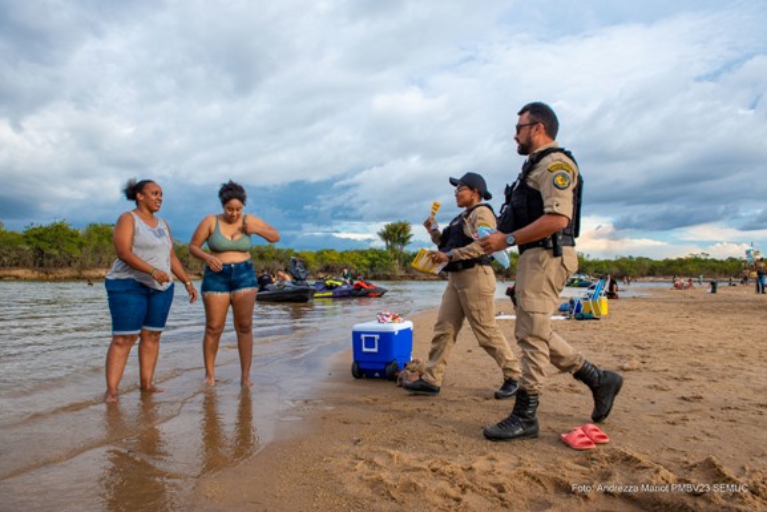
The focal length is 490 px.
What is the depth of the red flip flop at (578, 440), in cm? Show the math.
Edge pixels: (560, 439), (592, 439)
Physical size ~ 19.8 cm
Size in pixels = 592 - 560 = 32 px
Distance from the camera = focal length * physical size / size in pixels = 490 * 19.8 / 32 = 303.2 cm
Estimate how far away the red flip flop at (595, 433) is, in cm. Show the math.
Edge pixels: (585, 424), (605, 443)
Physical size ~ 17.9 cm
Size in pixels = sqrt((605 - 585)**2 + (443 - 424)**2) = 28 px
Distance from the camera = focal length * physical size / size in pixels = 490 * 17.9 / 28 = 313.2 cm
